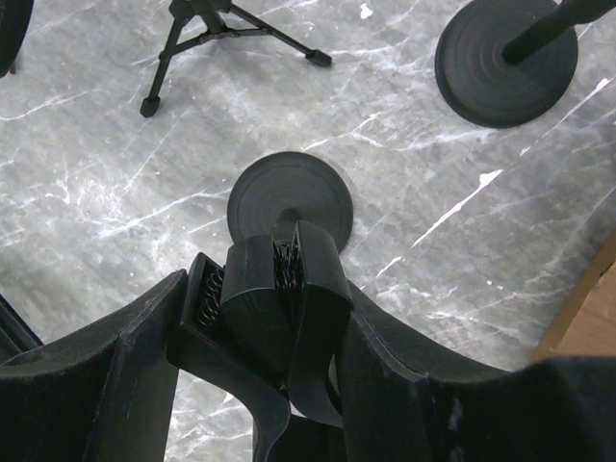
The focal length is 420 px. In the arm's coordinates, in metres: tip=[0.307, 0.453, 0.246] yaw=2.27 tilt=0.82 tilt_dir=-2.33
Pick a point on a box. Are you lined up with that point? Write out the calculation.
Box: pixel (615, 321)
Going straight down, the gripper lands at: (260, 281)
Offset right in the picture ~ 0.207 m
Offset up in the picture ~ -0.047 m
Picture right, in the arm's axes = (cos(yaw), sin(yaw)) = (cos(2.27), sin(2.27)) = (-0.644, 0.765)
Picture up, in the arm's axes = (-sin(yaw), cos(yaw)) = (-0.765, -0.644)
Move = offset right * picture right + offset up * picture up = 0.207 * (-0.644, 0.765) + (-0.047) * (-0.765, -0.644) = (-0.097, 0.189) m
Target = tip + move = (0.307, 0.453) + (-0.097, 0.189) = (0.210, 0.642) m
Distance to move = sqrt((-0.097)**2 + 0.189**2) = 0.212 m
Lined up (within 0.02 m)? 0.212 >= 0.02, so no
